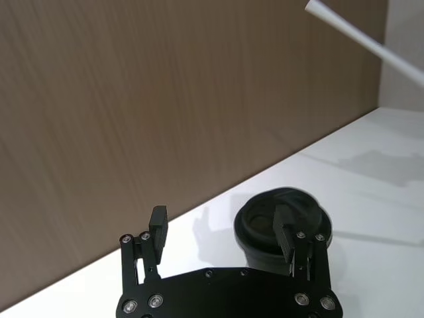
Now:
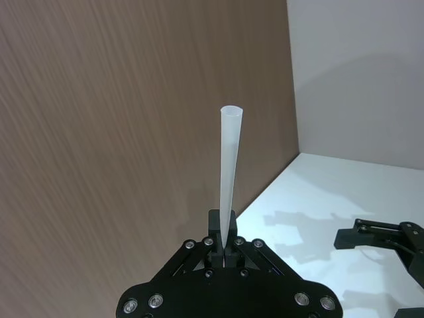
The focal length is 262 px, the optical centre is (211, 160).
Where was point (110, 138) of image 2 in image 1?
out of view
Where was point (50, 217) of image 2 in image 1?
[160, 59]
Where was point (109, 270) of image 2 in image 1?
[198, 135]
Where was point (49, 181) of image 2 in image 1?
[164, 22]
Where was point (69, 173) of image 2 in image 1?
[181, 22]
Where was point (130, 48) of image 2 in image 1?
out of view
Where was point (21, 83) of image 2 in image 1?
out of view
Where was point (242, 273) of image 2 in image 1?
on the gripper
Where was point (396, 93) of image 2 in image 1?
out of view
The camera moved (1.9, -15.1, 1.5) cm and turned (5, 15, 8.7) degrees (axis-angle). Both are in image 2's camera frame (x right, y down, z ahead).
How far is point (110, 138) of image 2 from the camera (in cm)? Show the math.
Same point in image 1: out of view, so can't triangulate
Depth ~ 34.2 cm
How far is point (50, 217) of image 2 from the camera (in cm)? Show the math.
Same point in image 1: (160, 59)
Lens distortion: small
Corrected for the turn = (160, 59) rotated by (-5, -15, -8.7) degrees = (71, 91)
Shift in y = 91 - 217 = -126 px
Pixels from centre = 91 - 160 = -69 px
Depth = (focal length * move down - pixels from centre * move ahead) / shift = (262 * (-15.1) - (-69) * 1.5) / (-126) = (-3956.2 - (-103.5)) / (-126) = -3852.7 / (-126) = 30.6 cm
